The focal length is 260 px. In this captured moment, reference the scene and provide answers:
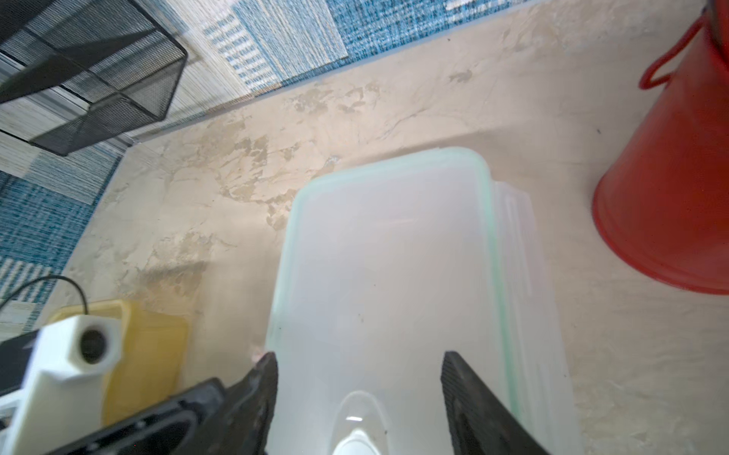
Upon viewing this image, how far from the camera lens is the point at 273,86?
0.448m

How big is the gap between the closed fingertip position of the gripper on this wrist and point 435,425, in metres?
0.108

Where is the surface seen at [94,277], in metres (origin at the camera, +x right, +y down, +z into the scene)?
(-0.454, 0.084, 0.437)

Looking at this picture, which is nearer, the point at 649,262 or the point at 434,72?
the point at 649,262

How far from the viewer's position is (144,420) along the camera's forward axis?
0.109 m

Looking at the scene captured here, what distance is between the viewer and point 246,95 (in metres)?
0.467

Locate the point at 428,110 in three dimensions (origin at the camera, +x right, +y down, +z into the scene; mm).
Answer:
(72, -114, 273)

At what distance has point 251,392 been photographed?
0.241 feet

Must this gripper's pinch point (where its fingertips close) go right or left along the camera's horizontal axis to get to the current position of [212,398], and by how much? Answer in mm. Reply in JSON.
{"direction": "left", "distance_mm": 68}

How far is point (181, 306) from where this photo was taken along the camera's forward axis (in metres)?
0.319

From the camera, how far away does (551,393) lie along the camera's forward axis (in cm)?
15.3

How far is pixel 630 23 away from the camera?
8.65 inches

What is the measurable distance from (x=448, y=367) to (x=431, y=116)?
0.238 m

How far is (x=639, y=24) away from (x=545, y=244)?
20.4cm

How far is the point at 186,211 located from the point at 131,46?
260 mm

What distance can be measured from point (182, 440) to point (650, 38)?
0.402 metres

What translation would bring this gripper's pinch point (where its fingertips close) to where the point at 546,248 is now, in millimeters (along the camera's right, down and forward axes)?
(132, -35, 87)

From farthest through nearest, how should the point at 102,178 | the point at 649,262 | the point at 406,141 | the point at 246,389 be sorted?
the point at 102,178 > the point at 406,141 > the point at 649,262 > the point at 246,389

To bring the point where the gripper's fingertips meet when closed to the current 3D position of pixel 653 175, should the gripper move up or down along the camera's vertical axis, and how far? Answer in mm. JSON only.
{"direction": "up", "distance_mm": 72}

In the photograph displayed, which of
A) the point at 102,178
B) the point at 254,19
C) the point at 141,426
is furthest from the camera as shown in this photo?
the point at 102,178

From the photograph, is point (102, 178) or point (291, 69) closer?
point (291, 69)

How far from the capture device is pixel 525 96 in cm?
23.4

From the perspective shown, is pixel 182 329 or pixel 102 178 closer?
pixel 182 329

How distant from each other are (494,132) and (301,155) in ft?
0.722

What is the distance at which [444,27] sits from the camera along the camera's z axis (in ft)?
1.099

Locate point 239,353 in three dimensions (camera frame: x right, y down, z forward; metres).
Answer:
(-0.122, 0.120, 0.257)

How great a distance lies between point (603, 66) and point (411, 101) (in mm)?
165
